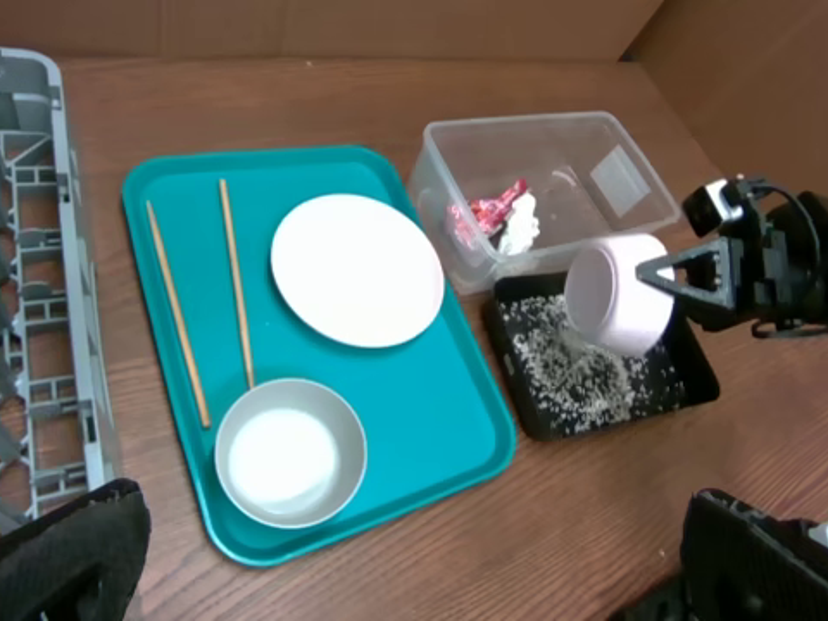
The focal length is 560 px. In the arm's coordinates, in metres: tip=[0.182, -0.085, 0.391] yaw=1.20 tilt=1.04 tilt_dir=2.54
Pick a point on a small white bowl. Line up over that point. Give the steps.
Small white bowl: pixel (290, 437)
Spot straight below the gripper: (218, 611)
Error right in the picture ~ 0.037 m
Error up in the picture ~ 0.136 m
Picture right, in the arm's axes = (cos(yaw), sin(yaw)) = (cos(1.20), sin(1.20)) = (0.362, 0.932)
Picture up, in the arm's axes = (-sin(yaw), cos(yaw)) = (-0.932, 0.362)
Move = error right * picture right + error up * picture up = 0.037 * (0.362, 0.932) + 0.136 * (-0.932, 0.362) = (-0.113, 0.084) m
Goal = tip + move = (0.182, -0.085) + (-0.113, 0.084) = (0.069, -0.001) m
Length of the move = sqrt((-0.113)**2 + 0.084**2) = 0.141 m
Lined up to begin with (within 0.02 m)? 0.141 >= 0.02, so no
